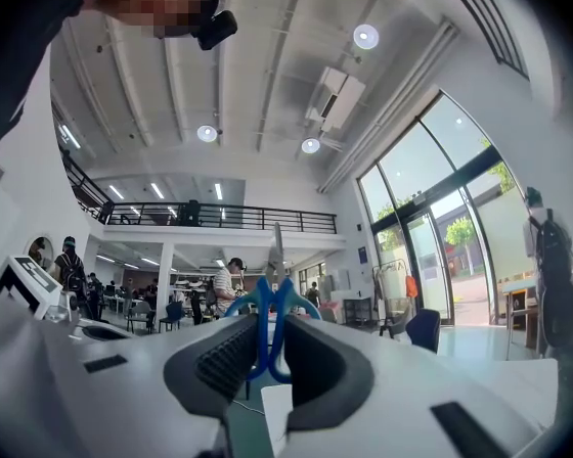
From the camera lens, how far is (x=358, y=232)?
451.4 cm

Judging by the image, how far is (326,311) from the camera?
2.43 metres

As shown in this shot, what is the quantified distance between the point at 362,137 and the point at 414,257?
3402 mm

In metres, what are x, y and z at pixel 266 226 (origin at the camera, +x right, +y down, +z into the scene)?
(-0.618, -0.082, 4.756)

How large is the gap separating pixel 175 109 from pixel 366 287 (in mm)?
7936

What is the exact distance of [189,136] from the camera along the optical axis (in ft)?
15.42

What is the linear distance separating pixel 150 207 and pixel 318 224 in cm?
587.3

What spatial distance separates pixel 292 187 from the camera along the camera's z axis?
5.74 meters

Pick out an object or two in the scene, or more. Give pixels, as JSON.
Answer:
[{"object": "blue handles", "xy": [271, 329]}]

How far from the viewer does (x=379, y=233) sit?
411.9 cm

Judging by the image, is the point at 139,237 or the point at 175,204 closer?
the point at 139,237

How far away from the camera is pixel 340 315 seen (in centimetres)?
424.9

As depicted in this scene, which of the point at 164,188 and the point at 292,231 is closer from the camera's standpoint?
the point at 292,231

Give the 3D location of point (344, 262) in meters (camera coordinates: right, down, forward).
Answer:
(1.944, 1.094, 4.956)

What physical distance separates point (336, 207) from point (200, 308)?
5298 mm

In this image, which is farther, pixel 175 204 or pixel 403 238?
pixel 175 204

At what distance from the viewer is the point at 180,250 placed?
4.53 meters

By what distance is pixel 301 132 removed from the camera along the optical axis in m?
5.06
